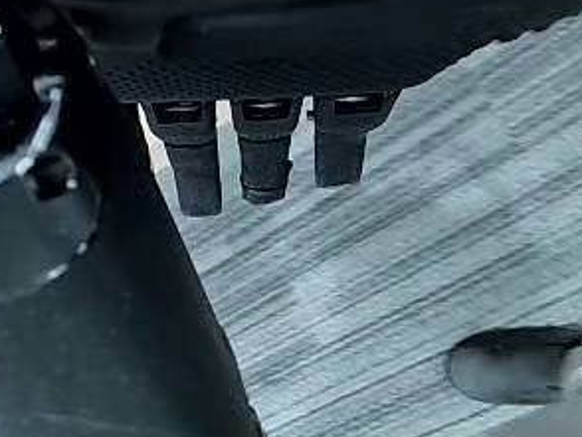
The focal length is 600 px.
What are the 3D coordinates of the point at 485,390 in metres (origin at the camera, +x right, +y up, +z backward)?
(0.174, -0.158, -0.576)

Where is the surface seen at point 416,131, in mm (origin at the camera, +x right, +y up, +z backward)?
(124, 87, -642)

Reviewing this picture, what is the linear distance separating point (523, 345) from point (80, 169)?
564mm

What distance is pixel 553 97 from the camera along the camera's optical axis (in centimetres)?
60.4

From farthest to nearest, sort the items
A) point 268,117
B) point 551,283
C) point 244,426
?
1. point 551,283
2. point 268,117
3. point 244,426

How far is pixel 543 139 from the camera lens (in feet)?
1.970

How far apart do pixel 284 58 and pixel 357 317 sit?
57.4 centimetres

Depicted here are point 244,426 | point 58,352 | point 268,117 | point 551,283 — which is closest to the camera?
point 58,352

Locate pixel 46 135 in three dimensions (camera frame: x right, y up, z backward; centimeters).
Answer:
(-2.4, 0.8, -5.7)

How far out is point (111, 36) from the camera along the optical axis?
65 millimetres

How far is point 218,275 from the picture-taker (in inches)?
27.45

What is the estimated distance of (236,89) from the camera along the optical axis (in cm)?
8.4

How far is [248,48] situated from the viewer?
7.2 cm

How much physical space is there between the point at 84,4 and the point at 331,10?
0.025m

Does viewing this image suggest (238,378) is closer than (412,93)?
Yes

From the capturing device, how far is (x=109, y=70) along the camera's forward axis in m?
0.075

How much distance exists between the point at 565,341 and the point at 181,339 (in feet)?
1.798

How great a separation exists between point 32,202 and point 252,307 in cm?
62.9

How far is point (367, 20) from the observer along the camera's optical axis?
0.068 meters

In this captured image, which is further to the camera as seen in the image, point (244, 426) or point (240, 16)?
point (244, 426)

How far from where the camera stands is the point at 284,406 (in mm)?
646

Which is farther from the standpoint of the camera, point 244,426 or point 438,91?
point 438,91

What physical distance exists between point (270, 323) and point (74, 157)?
2.031 feet
